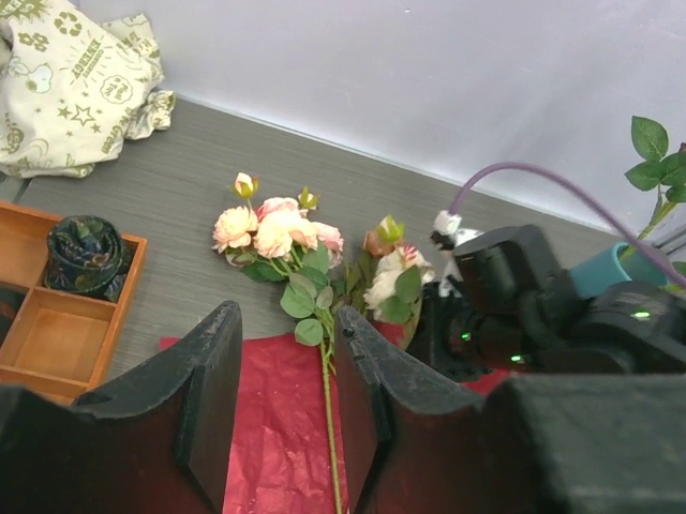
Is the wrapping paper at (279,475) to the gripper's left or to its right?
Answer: Left
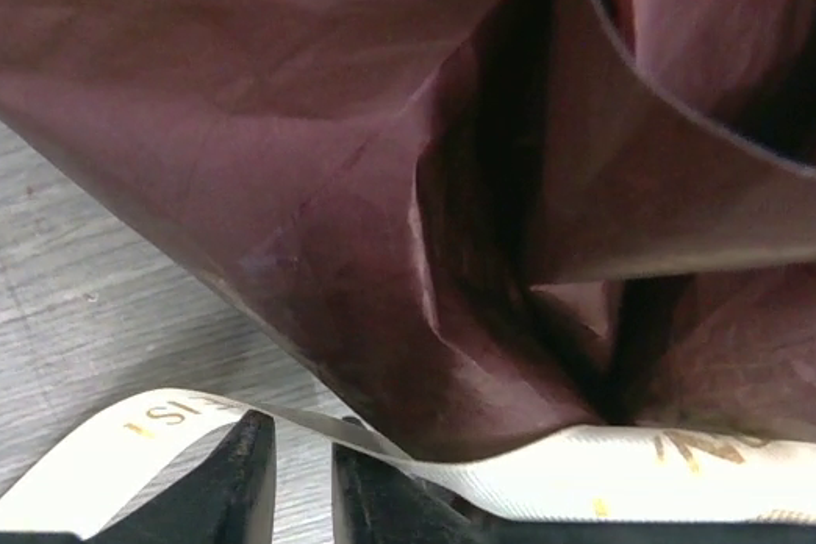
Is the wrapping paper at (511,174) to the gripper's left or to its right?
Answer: Right
